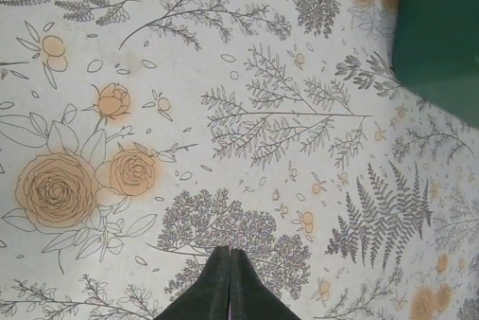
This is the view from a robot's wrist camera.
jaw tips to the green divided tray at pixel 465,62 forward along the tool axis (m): 0.194
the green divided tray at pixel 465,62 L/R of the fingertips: right
